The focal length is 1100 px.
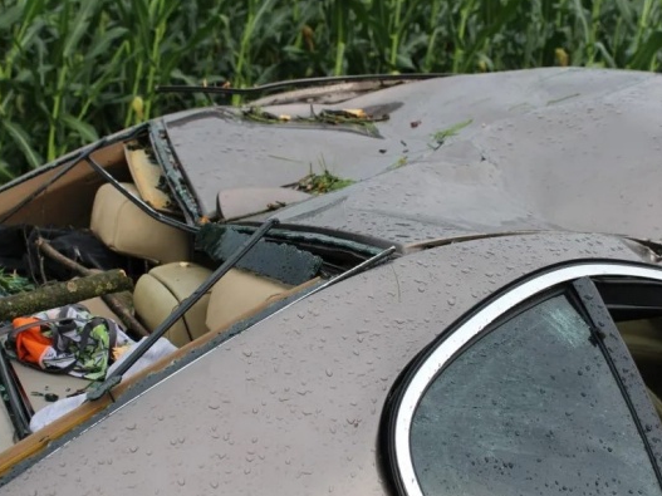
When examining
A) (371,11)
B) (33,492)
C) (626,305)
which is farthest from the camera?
(371,11)

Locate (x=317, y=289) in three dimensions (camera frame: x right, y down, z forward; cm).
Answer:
(-2, 7, 197)

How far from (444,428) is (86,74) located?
4.07m

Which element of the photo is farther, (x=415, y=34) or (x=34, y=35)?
(x=415, y=34)

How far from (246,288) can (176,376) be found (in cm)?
46

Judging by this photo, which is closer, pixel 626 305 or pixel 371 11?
pixel 626 305

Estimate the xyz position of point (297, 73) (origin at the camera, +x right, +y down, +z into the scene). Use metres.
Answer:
(-0.21, -1.06, 6.68)

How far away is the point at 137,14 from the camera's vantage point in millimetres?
5568

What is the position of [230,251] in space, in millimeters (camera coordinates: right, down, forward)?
(-217, 8, 2379)

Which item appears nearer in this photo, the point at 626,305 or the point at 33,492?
the point at 33,492

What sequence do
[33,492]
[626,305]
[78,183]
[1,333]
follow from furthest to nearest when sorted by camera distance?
[78,183] > [1,333] > [626,305] > [33,492]

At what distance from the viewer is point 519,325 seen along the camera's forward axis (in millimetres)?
1900

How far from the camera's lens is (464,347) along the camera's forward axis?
1.83 m

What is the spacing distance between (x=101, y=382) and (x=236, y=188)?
0.75m

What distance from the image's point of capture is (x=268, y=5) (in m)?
6.15

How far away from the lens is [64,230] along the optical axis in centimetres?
318

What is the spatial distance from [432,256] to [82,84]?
378 cm

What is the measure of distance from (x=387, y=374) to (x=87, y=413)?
51 cm

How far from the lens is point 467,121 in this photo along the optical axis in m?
2.99

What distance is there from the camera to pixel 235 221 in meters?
2.50

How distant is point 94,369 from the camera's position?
239 centimetres

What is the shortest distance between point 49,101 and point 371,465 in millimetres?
4089

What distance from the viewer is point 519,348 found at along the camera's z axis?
189 cm
